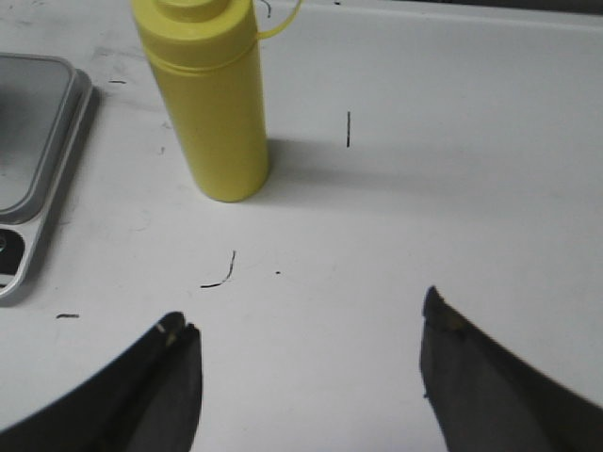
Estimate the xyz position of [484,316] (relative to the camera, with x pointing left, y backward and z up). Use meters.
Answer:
(-0.131, -0.329, -0.072)

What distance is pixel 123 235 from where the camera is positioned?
0.35 m

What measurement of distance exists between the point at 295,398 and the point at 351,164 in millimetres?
188

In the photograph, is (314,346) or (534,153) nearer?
(314,346)

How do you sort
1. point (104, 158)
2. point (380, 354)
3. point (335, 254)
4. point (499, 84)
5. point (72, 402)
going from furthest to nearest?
point (499, 84)
point (104, 158)
point (335, 254)
point (380, 354)
point (72, 402)

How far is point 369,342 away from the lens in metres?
0.32

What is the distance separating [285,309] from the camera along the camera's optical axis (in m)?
0.33

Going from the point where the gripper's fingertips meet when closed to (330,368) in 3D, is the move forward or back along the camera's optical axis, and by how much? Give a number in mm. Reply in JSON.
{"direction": "forward", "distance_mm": 194}

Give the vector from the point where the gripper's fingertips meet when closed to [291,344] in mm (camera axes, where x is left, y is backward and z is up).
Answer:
(8, -201, -56)

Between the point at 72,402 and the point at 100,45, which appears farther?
the point at 100,45

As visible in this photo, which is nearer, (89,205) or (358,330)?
(358,330)

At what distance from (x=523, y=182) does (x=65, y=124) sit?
0.37 meters

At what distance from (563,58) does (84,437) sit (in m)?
0.51

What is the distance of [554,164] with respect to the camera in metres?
0.39

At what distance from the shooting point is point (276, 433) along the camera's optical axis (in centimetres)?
29.2

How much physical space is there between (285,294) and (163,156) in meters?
0.15

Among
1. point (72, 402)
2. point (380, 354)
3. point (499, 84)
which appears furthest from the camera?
point (499, 84)

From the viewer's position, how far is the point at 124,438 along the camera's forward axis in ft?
0.24

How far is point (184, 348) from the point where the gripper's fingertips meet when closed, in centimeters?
3.2

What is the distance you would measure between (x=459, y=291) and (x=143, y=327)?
0.22 m

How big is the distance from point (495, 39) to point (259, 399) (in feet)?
1.29

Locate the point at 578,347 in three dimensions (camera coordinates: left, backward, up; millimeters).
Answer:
(-192, -321, -90)

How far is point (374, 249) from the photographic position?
351 mm

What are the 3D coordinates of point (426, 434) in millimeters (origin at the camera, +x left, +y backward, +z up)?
(-80, -294, -138)

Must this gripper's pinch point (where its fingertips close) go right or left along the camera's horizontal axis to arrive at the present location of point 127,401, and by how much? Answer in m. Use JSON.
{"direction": "left", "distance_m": 0.031}

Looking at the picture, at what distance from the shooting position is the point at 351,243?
35.3cm

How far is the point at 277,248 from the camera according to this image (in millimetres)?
349
